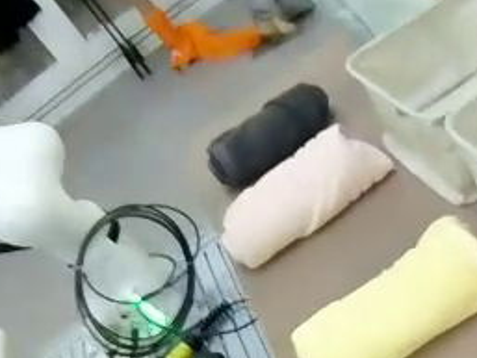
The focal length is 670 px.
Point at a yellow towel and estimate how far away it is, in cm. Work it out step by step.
Location: (450, 277)
Opposite edges: (373, 280), (422, 343)
Apparent size = √((422 - 373)² + (343 - 280)²) = 80 px
Real size ≈ 7.9 cm
Depth = focal length × real size / apparent size = 670 × 7.9 / 80 = 66.2 cm
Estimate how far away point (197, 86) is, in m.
3.627
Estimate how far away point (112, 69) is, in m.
4.251
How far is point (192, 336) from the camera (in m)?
1.060
